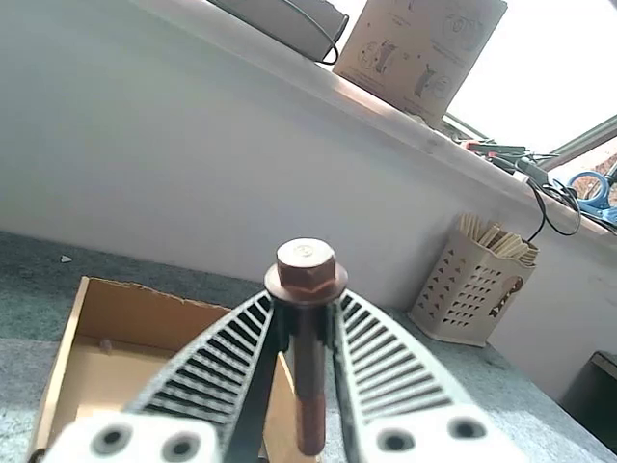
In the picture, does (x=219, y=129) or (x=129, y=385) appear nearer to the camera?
(x=129, y=385)

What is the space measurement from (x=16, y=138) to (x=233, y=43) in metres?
0.207

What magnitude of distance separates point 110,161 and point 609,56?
2.736 ft

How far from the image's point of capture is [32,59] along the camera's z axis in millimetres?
358

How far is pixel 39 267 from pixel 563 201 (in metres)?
0.674

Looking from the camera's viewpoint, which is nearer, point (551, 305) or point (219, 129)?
point (219, 129)

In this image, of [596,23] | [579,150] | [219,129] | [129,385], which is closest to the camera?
[129,385]

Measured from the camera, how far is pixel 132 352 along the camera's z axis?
1.096ft

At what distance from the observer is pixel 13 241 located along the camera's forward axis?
0.403 m

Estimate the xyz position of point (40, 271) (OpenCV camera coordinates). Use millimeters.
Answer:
(-234, 36, 383)

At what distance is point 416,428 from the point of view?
0.249 ft

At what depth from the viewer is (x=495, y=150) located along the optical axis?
0.599 meters

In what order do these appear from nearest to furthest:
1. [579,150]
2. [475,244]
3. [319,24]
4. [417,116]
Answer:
[319,24] → [417,116] → [475,244] → [579,150]

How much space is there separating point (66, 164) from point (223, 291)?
0.673 ft

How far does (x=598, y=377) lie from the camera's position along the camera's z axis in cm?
93.3

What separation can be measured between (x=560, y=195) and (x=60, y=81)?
646 millimetres

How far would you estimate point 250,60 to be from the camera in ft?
1.346

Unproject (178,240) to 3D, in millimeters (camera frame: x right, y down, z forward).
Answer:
(-145, 11, 487)

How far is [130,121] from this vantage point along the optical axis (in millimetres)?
410

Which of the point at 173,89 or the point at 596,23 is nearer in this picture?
the point at 173,89

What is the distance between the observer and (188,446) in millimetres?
76

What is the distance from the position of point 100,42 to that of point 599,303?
2.960ft

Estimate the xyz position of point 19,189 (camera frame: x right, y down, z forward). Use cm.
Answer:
(-26.4, -3.8, 40.0)
